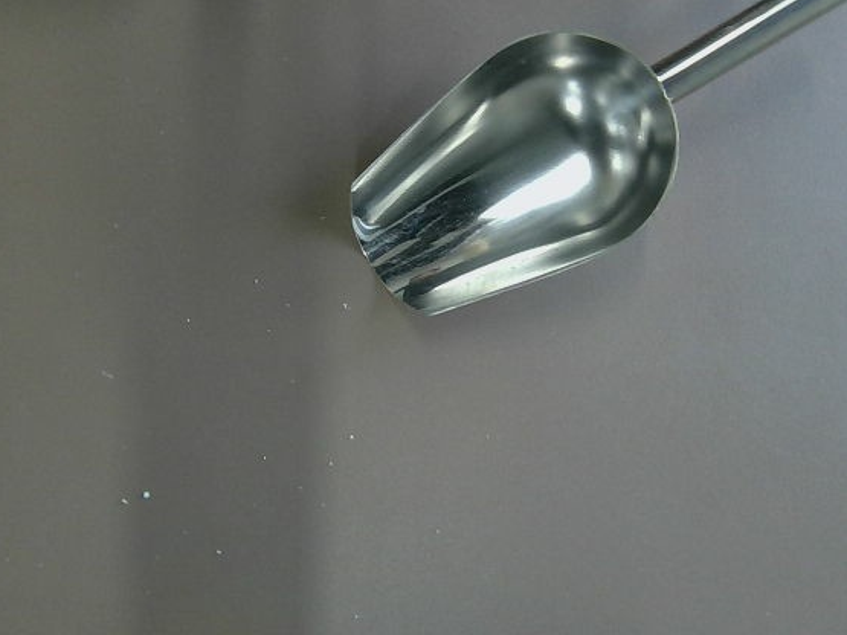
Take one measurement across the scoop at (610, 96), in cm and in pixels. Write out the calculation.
Actual size ≈ 7.6 cm
Opposite edges: (570, 33), (667, 185)
Apparent size = sqrt((667 - 570)^2 + (185 - 33)^2) = 180 px
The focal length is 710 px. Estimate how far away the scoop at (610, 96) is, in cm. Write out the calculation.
Depth = focal length * actual size / apparent size = 710 * 7.6 / 180 = 30.0 cm
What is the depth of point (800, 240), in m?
0.336
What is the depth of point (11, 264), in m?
0.336
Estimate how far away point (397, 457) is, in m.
0.339
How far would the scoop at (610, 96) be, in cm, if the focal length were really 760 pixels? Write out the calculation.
Depth = focal length * actual size / apparent size = 760 * 7.6 / 180 = 32.1 cm
